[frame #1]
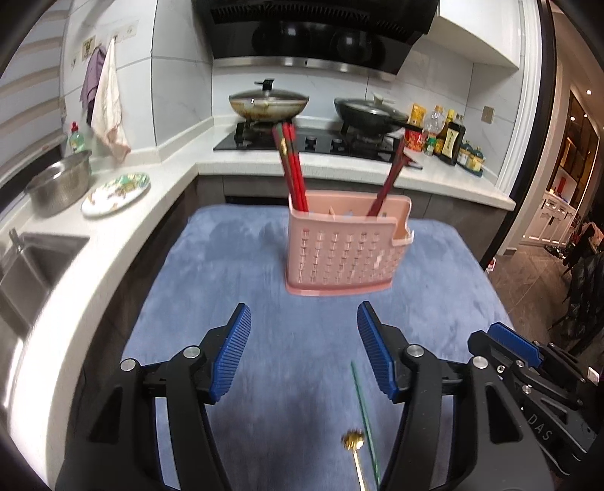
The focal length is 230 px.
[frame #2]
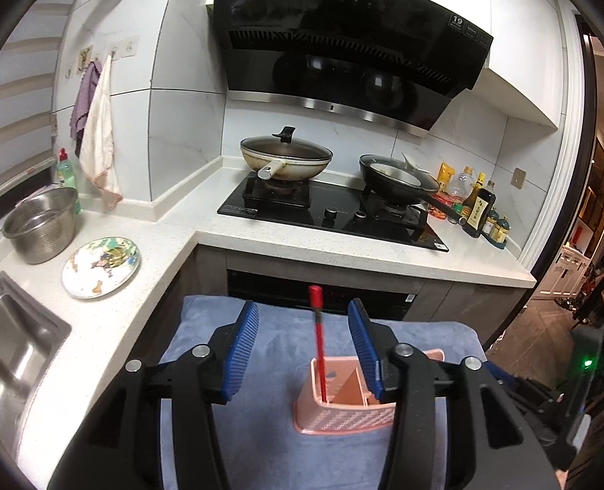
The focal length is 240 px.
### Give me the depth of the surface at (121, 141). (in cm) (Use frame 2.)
Depth: 45 cm.

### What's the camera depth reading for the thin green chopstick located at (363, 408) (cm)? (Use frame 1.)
About 23 cm from the camera.

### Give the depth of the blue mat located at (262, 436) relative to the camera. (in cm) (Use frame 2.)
26 cm, roughly.

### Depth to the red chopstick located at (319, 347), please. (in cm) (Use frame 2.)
It's 24 cm away.

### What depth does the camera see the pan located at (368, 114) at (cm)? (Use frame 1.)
It's 73 cm away.

